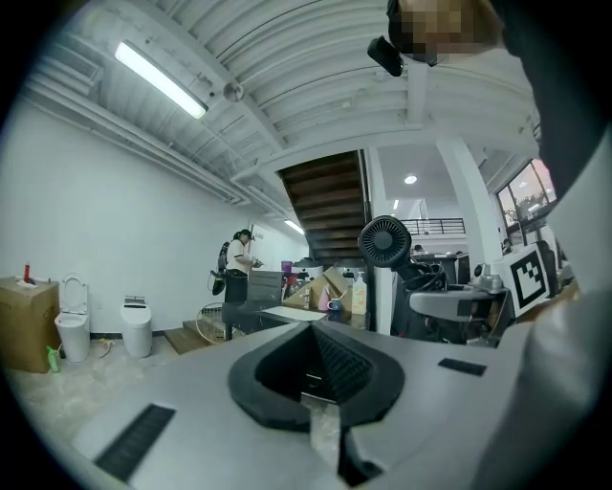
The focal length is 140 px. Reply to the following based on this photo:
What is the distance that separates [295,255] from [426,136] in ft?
15.18

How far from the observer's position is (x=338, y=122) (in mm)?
1417

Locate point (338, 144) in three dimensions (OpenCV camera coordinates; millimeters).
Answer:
(368, -1223, 1504)

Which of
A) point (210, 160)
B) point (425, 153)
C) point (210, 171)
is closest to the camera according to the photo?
point (210, 160)

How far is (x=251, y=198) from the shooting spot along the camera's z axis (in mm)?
2811

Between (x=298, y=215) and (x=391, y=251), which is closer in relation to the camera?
(x=391, y=251)

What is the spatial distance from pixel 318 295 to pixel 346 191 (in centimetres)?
175.1

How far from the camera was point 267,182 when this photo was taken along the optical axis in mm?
2474

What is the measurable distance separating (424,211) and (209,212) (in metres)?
8.59

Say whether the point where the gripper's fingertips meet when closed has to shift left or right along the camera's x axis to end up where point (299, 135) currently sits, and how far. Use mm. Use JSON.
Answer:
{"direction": "left", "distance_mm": 123}

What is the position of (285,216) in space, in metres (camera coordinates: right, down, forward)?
(-0.599, -0.760, 3.706)

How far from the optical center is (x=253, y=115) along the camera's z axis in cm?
118.6

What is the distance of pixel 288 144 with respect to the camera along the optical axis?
1.79 metres

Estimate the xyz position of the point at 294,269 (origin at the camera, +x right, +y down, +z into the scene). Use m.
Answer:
(-0.227, 0.377, 2.266)

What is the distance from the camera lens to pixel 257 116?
4.054 feet

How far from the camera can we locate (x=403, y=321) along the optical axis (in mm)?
1075

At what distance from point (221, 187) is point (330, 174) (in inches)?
74.56

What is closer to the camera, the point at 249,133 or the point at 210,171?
the point at 249,133

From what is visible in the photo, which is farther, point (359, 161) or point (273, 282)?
point (359, 161)

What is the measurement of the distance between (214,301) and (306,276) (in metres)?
1.89

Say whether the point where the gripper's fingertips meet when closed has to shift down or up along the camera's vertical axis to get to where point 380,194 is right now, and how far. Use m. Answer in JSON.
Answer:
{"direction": "up", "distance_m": 0.575}

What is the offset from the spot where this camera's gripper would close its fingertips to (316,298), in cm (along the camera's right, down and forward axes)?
(5.6, 38.4, 105.2)

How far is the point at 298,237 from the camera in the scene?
524.3cm

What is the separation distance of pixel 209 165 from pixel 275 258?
2866mm

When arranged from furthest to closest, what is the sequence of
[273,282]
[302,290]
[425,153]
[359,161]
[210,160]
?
[425,153], [210,160], [359,161], [273,282], [302,290]

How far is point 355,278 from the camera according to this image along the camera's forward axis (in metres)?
2.01

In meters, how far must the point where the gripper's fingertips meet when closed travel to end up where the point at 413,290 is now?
0.14
